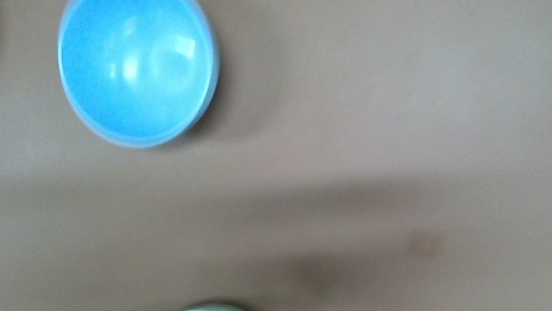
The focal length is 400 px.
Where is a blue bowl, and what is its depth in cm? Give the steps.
Pixel: (140, 56)
Opposite edges: (65, 92), (205, 17)
Span in pixels = √((205 − 65)² + (92 − 17)²) = 159 px
Physical span ≈ 12.8 cm
Depth = focal length × physical span ÷ span in pixels = 400 × 12.8 ÷ 159 = 32.2 cm
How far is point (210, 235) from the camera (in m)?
0.39
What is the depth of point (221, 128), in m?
0.38
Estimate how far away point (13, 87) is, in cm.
39.6
